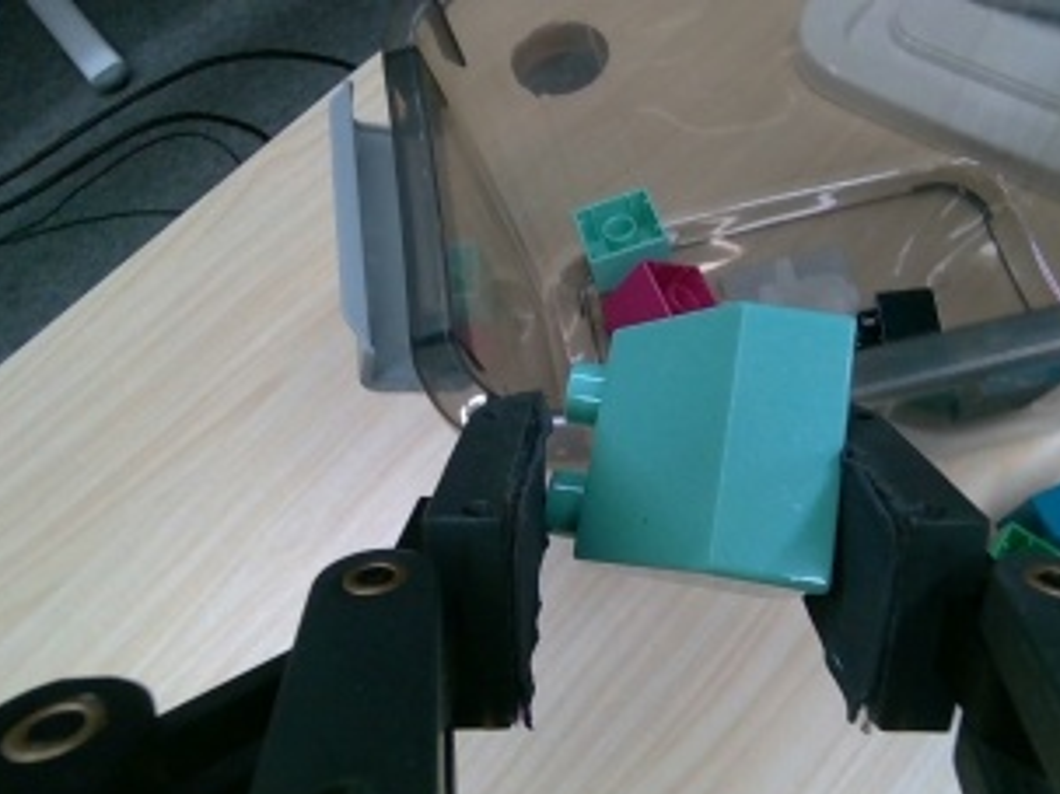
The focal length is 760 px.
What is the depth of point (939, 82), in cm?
33.0
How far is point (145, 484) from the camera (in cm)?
31.4
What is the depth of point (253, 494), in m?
0.305
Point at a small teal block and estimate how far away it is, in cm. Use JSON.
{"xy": [624, 236], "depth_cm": 30.4}
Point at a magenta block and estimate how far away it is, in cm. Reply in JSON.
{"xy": [662, 288], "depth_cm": 29.2}
